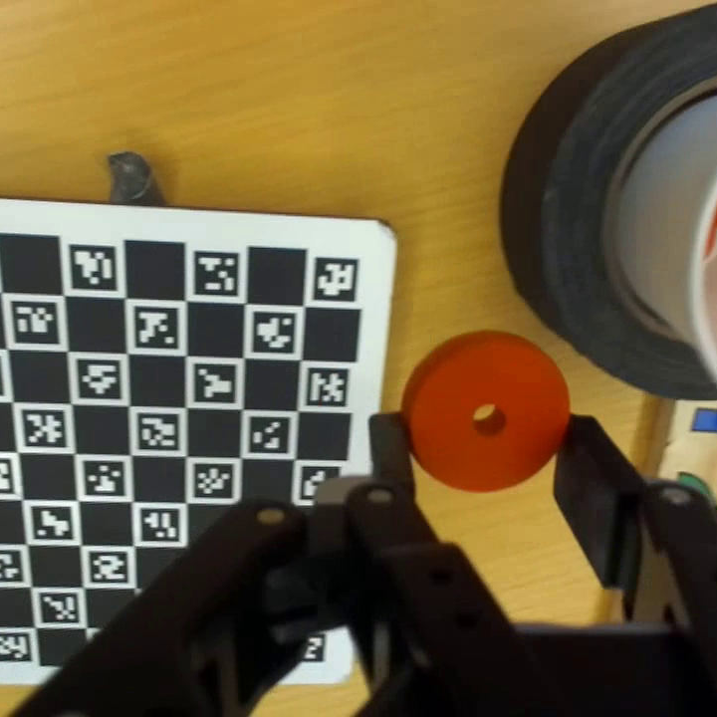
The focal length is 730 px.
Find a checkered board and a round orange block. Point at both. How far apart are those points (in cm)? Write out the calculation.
Checkered board: at (91, 366), depth: about 25.3 cm
Round orange block: at (484, 394), depth: about 15.7 cm
Difference across the image: about 11.9 cm
Depth difference = 25.3 - 15.7 = 9.6 cm
Total distance = sqrt(difference across the image^2 + depth difference^2) = sqrt(11.9^2 + 9.6^2) = 15.3 cm
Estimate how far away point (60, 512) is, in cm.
27.4
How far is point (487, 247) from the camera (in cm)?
26.7
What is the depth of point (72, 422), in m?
0.260
